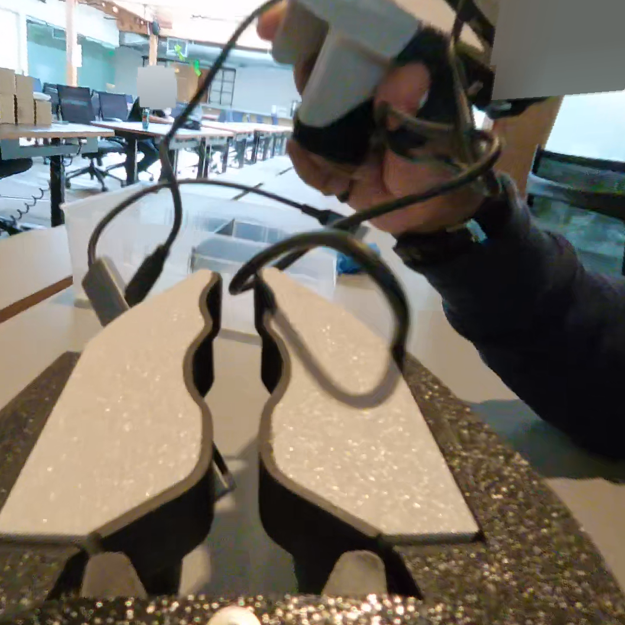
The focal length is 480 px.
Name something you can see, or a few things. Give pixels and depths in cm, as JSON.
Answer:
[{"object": "small grey hub", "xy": [107, 291], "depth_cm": 22.6}, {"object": "table", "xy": [13, 295], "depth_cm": 47.1}]

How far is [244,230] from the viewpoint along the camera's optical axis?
65.4cm

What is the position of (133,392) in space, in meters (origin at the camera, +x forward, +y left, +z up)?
(0.080, 0.032, -0.014)

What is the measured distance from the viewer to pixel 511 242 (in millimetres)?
306

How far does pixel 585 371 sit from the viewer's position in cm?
36.6

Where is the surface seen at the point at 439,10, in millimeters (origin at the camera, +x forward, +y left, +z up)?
(192, -46, 114)

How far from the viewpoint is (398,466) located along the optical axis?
74 millimetres

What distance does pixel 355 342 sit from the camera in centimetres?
10.0

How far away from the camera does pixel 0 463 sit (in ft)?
0.213

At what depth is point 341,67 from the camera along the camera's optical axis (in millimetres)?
190

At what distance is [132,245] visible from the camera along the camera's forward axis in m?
0.465
